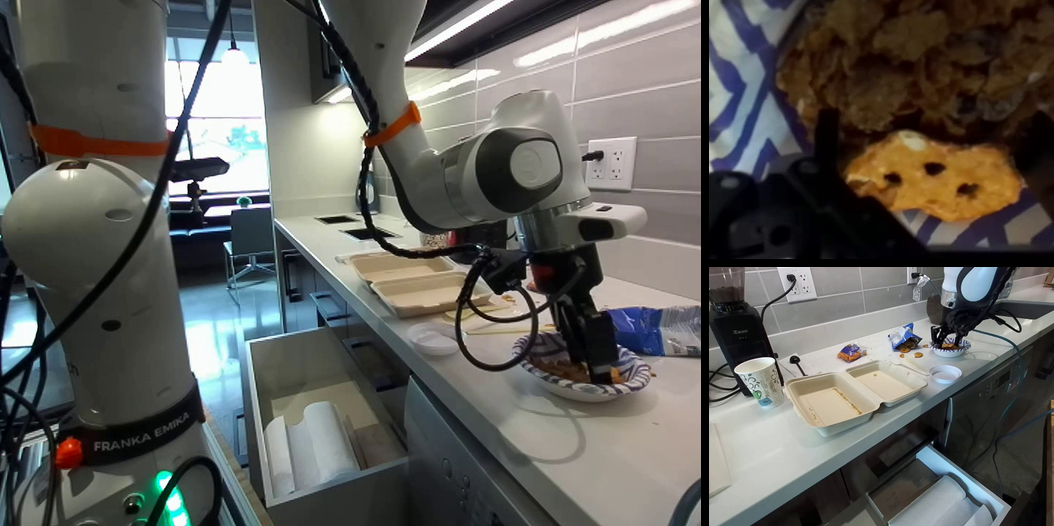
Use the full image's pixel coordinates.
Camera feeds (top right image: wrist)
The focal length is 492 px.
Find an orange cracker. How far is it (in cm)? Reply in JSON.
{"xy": [941, 182], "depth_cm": 15.6}
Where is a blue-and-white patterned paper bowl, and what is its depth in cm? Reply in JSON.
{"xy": [727, 62], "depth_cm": 12.7}
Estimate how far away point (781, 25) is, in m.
0.127
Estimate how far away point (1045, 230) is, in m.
0.163
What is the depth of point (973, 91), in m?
0.140
